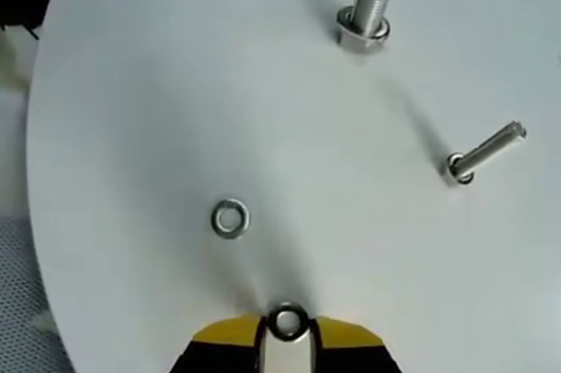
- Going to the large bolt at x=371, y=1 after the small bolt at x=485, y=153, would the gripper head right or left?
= left
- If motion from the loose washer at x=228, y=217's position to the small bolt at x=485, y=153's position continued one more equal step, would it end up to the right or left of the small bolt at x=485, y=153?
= right
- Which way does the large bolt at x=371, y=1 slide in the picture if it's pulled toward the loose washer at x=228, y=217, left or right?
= left
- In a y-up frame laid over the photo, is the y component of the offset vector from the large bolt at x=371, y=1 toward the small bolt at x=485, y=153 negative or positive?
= negative
